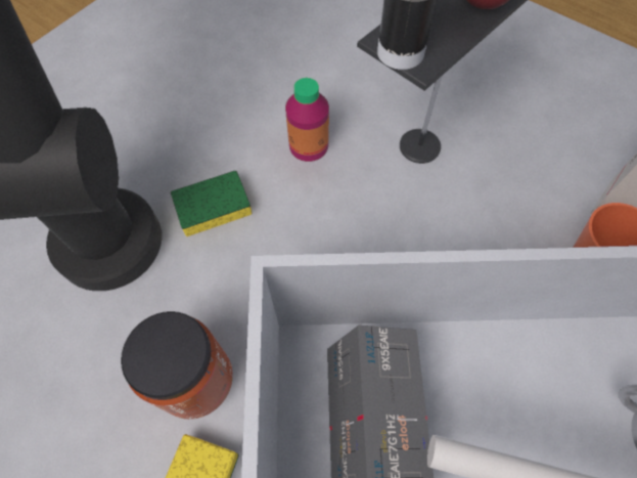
The depth of the bottle at column 308, row 121 is 23.8 inches.
The depth of the sponge at column 211, row 203 is 24.2 inches.
The camera depth at the spot at column 442, row 34 is 18.4 inches.
The depth of the jar at column 177, row 365 is 17.0 inches.
The spot at column 213, row 110 lies at roughly 28.3 inches from the camera.
As far as I can tell, the spot at column 268, row 354 is 17.5 inches from the camera.
